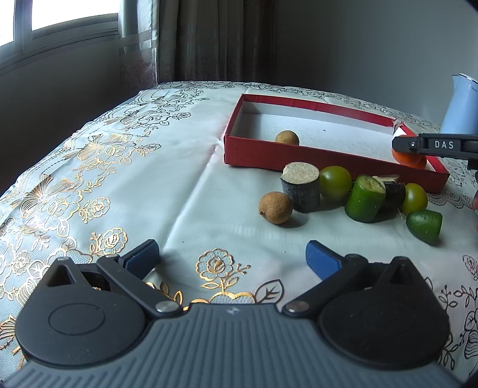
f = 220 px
1. Suppose the camera sits at the origin with axes x right, y down, z forward. Where, in cm, is the dark cut cylinder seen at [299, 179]?
[5.5, -0.8, 17.6]
